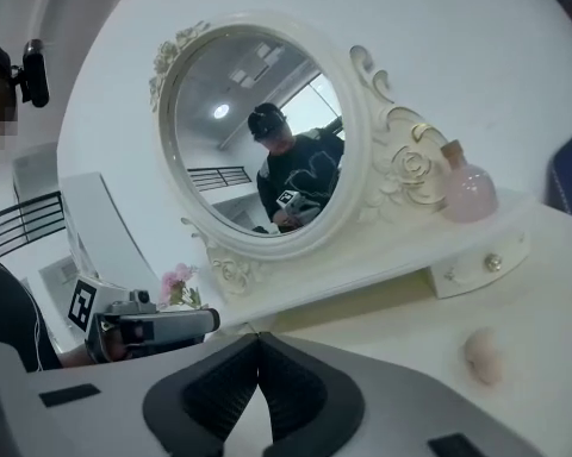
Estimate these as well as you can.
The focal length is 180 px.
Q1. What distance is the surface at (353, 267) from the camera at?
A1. 0.323 m.

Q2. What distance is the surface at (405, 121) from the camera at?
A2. 0.269 m.

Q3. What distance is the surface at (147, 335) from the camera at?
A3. 0.125 m.

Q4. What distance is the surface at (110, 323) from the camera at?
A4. 0.119 m.

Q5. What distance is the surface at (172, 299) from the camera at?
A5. 0.459 m.

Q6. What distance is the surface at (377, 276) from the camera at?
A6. 0.253 m.

